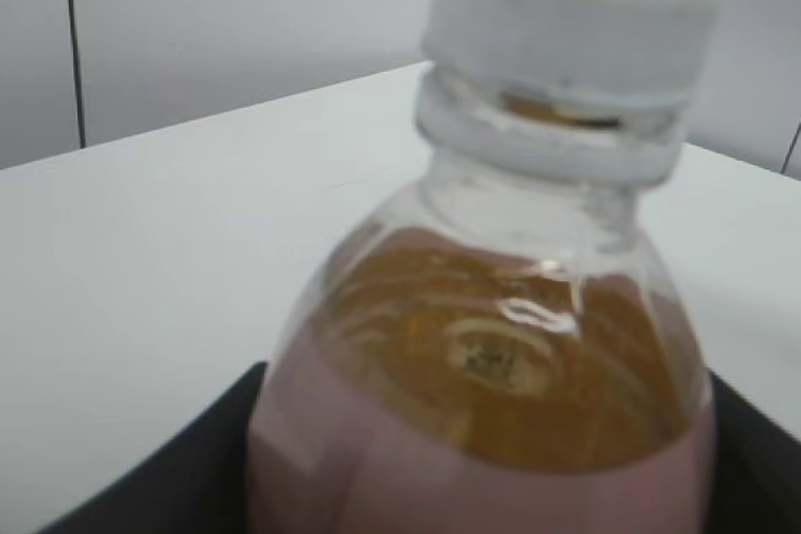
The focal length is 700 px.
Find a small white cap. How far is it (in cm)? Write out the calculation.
Location: (592, 32)
Opposite edges: (433, 4), (704, 52)
Size in the image = √((704 - 433)² + (52 - 4)²) = 275 px
Actual size ≈ 29.2 cm
Depth = focal length × actual size / size in the image = 700 × 29.2 / 275 = 74.3 cm
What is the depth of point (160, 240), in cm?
40.1
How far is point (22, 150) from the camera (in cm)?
53.4
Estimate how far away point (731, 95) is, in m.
0.69
